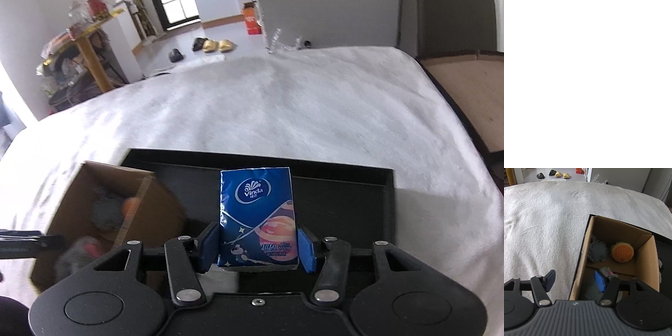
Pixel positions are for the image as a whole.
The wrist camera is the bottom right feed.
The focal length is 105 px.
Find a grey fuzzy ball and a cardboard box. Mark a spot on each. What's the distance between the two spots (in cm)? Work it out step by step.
Grey fuzzy ball: at (597, 252), depth ≈ 21.9 cm
Cardboard box: at (583, 254), depth ≈ 15.0 cm
Offset across the image ≈ 3.5 cm
Depth offset = 21.9 - 15.0 = 6.9 cm
Straight-line distance = √(offset across the image² + depth offset²) = √(3.5² + 6.9²) = 7.7 cm
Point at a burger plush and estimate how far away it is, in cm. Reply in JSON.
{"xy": [622, 253], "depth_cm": 21.5}
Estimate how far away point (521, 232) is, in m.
0.29
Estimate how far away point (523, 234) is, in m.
0.29
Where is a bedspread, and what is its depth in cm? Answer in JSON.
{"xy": [527, 223], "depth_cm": 31.4}
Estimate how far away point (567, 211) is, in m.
0.35
